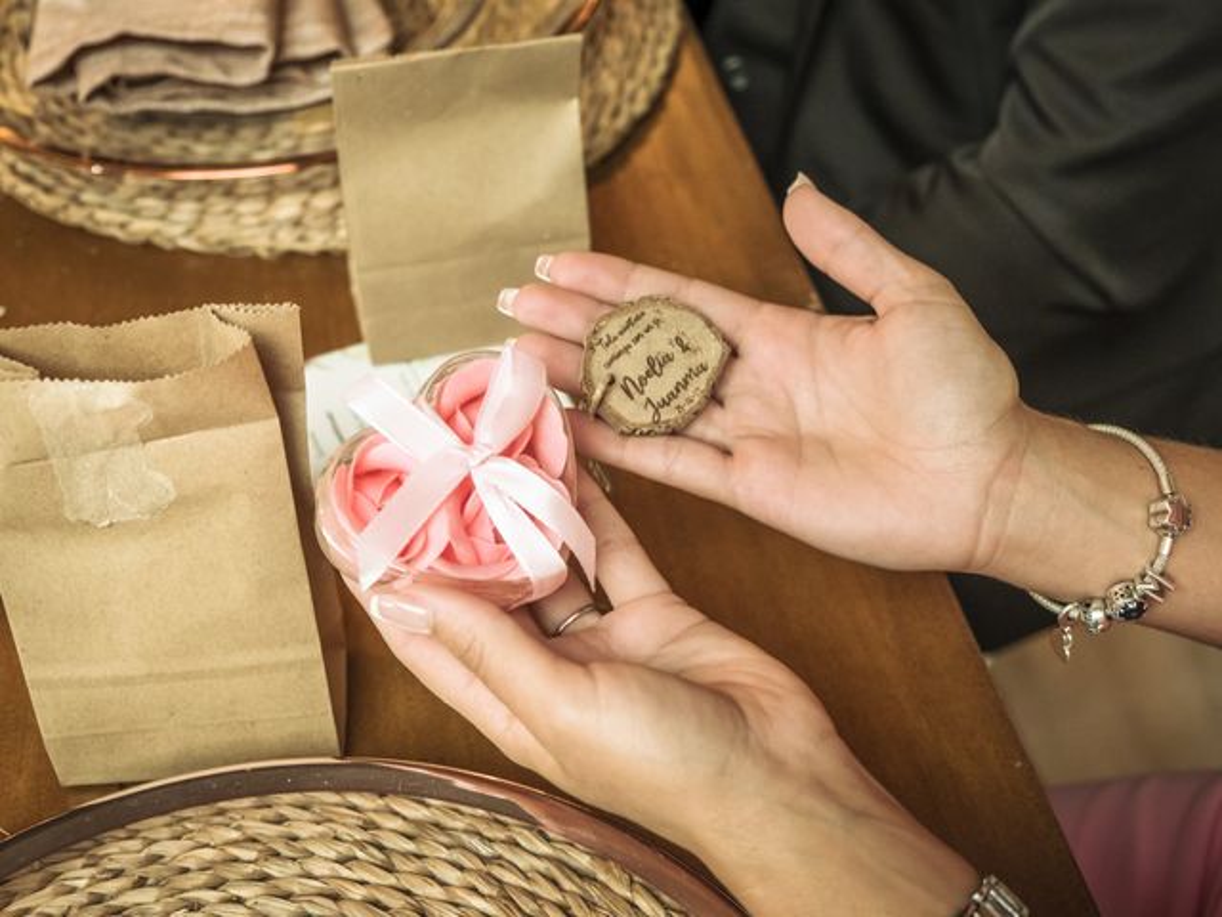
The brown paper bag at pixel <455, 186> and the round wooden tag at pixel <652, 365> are 0.093m apart.
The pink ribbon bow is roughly 0.089m across.
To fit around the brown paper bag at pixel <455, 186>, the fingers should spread 0.091m.
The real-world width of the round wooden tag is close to 0.046m.
